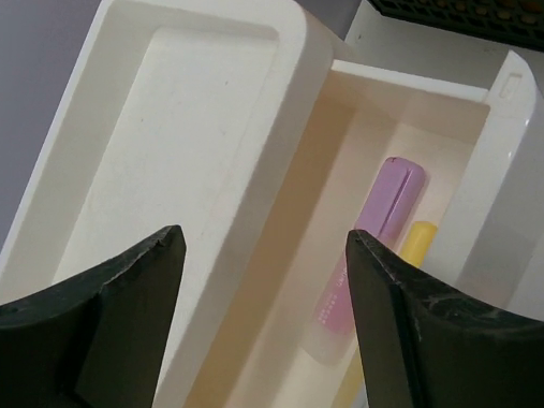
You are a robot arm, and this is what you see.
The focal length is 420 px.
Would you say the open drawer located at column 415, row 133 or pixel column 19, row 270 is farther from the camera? pixel column 19, row 270
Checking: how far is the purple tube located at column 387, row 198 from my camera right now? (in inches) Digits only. 8.7
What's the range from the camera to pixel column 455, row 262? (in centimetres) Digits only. 14.0
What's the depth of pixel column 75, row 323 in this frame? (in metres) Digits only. 0.076
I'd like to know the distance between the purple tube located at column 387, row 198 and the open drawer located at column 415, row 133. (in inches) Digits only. 1.5
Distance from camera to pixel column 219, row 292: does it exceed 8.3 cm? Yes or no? yes
